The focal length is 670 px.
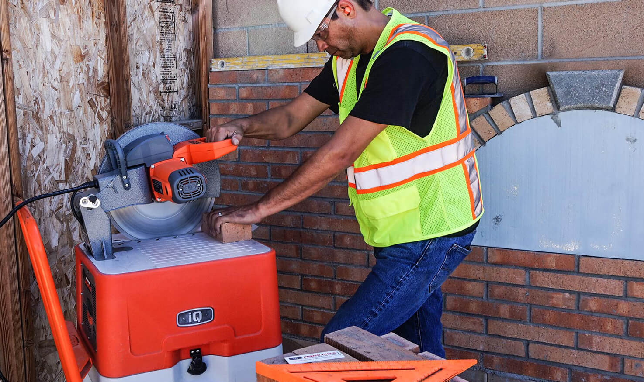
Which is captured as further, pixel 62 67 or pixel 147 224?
pixel 62 67

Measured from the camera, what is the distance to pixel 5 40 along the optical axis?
114 inches

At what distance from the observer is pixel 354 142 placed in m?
2.46

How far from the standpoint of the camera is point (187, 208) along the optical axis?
2.88 meters

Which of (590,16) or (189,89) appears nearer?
(590,16)

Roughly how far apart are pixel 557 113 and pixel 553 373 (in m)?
1.26

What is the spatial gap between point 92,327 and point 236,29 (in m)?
2.14

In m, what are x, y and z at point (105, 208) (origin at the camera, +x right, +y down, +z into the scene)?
(-0.81, 0.07, 2.48)

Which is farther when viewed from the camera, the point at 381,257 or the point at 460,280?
the point at 460,280

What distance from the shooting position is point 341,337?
7.33 feet

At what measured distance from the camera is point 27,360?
3112mm

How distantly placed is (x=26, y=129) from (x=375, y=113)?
5.74ft

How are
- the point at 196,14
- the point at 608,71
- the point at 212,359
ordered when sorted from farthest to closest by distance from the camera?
the point at 196,14 → the point at 608,71 → the point at 212,359

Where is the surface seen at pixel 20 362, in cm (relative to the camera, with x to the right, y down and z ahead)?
(-140, 80, 306)

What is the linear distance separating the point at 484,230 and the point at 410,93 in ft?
4.09

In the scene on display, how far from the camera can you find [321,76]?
312 centimetres

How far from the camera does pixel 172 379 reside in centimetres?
243

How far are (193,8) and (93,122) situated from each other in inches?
40.3

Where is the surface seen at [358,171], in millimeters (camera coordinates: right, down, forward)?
(145, -78, 2666)

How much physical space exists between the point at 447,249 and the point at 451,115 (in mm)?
515

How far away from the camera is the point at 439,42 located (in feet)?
8.32

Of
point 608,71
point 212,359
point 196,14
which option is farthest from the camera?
point 196,14

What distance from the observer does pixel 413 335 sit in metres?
2.96
